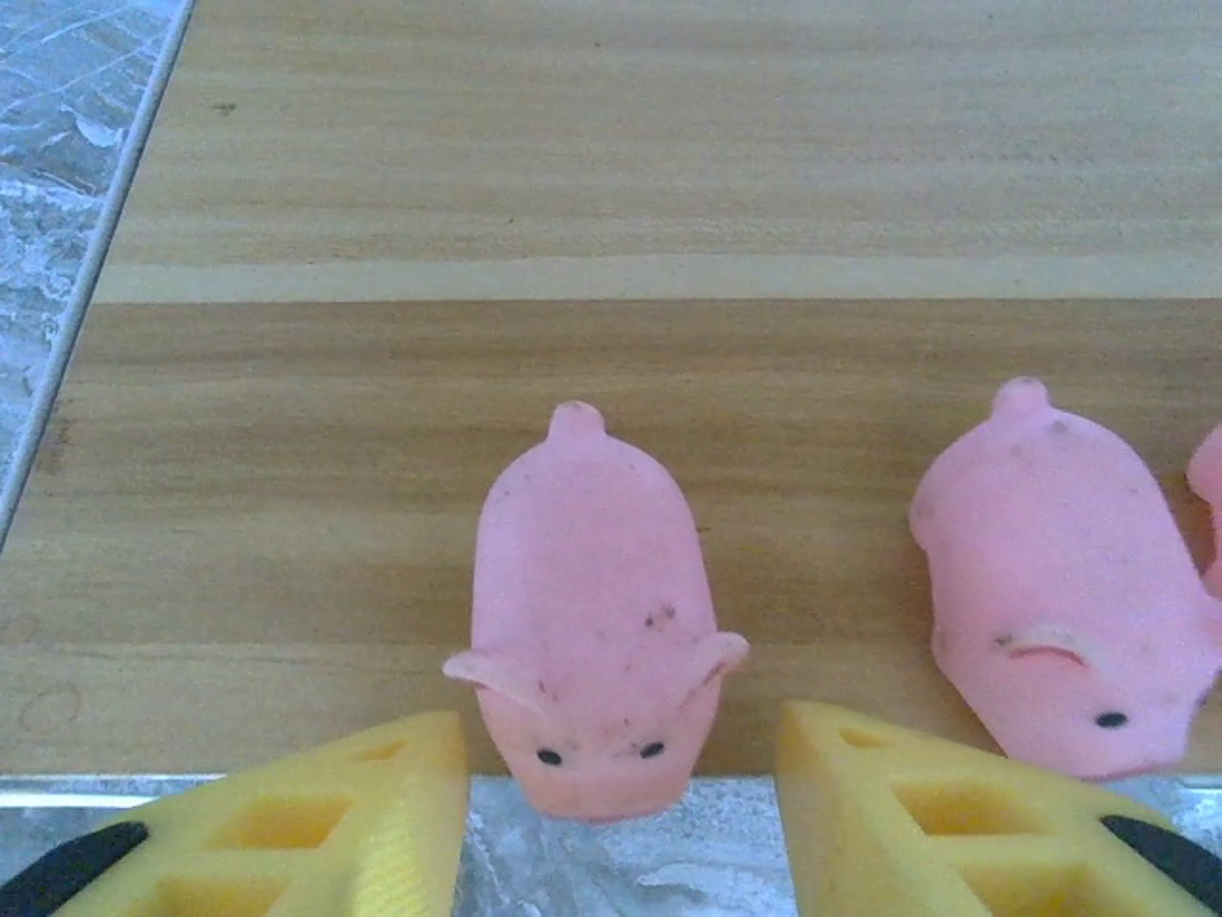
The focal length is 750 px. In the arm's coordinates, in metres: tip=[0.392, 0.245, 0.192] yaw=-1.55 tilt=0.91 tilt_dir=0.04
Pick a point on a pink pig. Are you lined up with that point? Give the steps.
Pink pig: pixel (594, 575)
Going straight down, the gripper lands at: (622, 741)
Offset right in the picture ≈ -0.002 m
Offset up in the picture ≈ 0.017 m
Picture right, in the arm's axes = (cos(yaw), sin(yaw)) = (cos(-1.55), sin(-1.55)) = (0.021, -1.000)
Picture up, in the arm's axes = (-sin(yaw), cos(yaw)) = (1.000, 0.021)
Move = offset right · picture right + offset up · picture up = -0.002 · (0.021, -1.000) + 0.017 · (1.000, 0.021) = (0.017, 0.002) m
Target = tip + move = (0.392, 0.245) + (0.017, 0.002) = (0.409, 0.247) m
Distance to move = √(0.017² + 0.002²) = 0.017 m
Lined up (within 0.02 m)? 0.017 < 0.02, so yes
